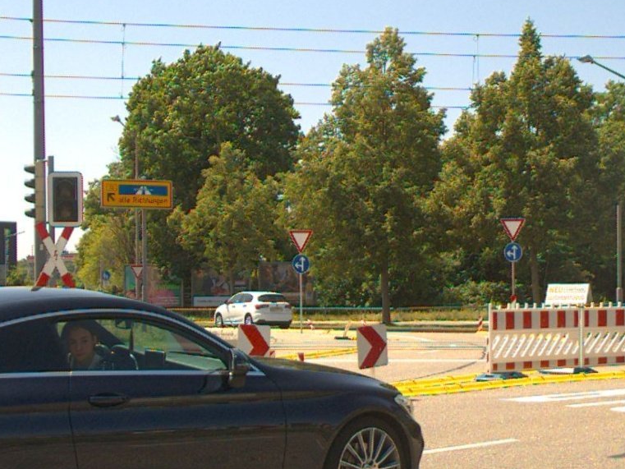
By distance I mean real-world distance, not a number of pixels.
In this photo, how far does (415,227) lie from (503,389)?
138 ft

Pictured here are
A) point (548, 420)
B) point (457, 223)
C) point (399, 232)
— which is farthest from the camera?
point (399, 232)

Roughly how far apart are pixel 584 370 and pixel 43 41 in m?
19.1

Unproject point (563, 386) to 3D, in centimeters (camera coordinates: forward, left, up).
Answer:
(1803, -344, -198)

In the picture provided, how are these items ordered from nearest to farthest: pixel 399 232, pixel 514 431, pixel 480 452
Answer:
pixel 480 452, pixel 514 431, pixel 399 232

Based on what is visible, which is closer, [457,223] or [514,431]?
[514,431]

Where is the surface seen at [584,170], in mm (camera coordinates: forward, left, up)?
(57928, -11920, 2661)

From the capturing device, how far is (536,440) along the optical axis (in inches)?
477

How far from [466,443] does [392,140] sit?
51177 millimetres

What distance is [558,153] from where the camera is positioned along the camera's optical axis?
56.0 m

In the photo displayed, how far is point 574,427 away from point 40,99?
2336cm

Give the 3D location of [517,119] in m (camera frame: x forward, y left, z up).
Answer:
(55.48, -8.61, 4.60)

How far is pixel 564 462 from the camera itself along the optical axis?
10.7 m

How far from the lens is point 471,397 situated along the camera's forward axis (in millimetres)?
16510

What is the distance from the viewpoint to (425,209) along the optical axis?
5901cm

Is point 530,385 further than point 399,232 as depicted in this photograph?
No

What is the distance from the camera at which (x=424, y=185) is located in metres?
61.5

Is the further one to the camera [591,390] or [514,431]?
[591,390]

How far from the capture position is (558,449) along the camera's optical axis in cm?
1153

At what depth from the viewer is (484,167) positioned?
56923 millimetres

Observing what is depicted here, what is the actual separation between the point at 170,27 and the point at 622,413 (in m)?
16.4

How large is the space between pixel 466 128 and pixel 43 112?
29.6m

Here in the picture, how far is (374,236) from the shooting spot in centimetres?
5900
